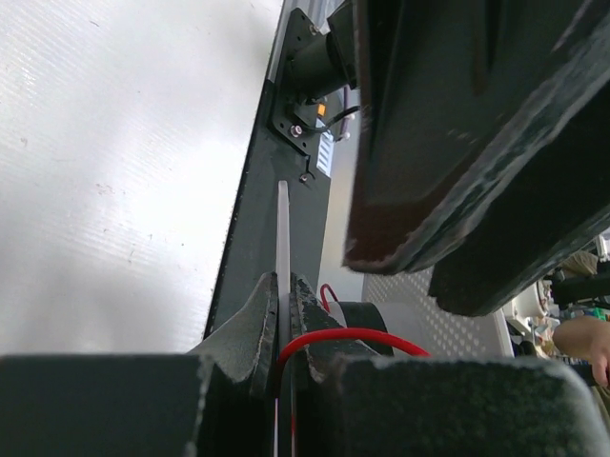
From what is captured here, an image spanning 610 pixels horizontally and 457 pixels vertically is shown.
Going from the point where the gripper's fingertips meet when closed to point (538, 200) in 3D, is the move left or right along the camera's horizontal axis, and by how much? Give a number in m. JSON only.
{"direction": "right", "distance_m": 0.057}

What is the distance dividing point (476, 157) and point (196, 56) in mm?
378

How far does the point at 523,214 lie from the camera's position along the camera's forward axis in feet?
0.306

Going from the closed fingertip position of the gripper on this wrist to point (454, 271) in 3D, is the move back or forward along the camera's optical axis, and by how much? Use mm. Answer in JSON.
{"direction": "back", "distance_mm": 48}

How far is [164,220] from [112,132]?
77 mm

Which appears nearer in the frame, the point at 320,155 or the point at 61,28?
the point at 61,28

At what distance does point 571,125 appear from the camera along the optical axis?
91 mm

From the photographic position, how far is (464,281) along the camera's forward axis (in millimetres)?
99

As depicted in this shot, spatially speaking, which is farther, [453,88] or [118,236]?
[118,236]

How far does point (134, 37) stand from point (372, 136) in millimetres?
328

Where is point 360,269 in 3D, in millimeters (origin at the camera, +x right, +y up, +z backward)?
(11, -8, -83)

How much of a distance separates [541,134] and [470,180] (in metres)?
0.013

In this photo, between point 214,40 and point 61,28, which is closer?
point 61,28

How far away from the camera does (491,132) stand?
2.67 inches

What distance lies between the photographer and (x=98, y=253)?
0.286 m

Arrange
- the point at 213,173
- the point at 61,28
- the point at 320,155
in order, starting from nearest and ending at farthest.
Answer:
the point at 61,28, the point at 213,173, the point at 320,155

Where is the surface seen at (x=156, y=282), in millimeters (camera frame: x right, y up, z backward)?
(-115, -42, -318)

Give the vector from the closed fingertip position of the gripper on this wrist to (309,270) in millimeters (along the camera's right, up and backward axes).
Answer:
(10, -28, -320)

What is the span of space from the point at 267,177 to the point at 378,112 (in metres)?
0.358

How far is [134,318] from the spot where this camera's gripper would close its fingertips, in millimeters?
197

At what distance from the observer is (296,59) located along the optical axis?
1.582 ft

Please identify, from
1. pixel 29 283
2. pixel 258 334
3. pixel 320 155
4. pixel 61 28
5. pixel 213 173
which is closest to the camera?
pixel 258 334

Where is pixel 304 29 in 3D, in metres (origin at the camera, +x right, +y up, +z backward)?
(-0.001, 0.252, -0.523)

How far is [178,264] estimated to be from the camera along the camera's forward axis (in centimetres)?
33.7

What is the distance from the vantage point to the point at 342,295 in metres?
0.511

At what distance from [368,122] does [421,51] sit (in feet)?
0.056

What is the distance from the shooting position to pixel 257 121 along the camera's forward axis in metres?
0.446
